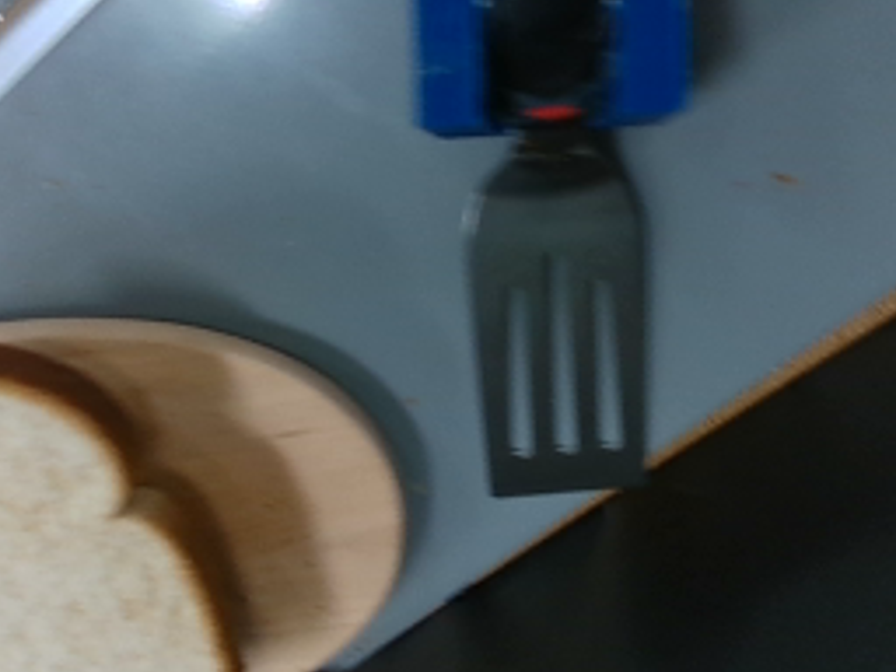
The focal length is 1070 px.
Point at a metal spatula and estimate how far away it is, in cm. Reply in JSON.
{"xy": [558, 281], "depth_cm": 26.0}
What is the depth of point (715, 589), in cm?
45.0
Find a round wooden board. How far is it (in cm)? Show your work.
Pixel: (285, 463)
Endpoints: (67, 320), (373, 613)
Apparent span = √((373 − 67)² + (613 − 320)²) = 424 px
Actual span ≈ 10.6 cm
Distance = focal length × actual span / apparent span = 1070 × 10.6 / 424 = 26.8 cm
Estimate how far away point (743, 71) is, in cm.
24.3
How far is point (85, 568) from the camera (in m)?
0.23
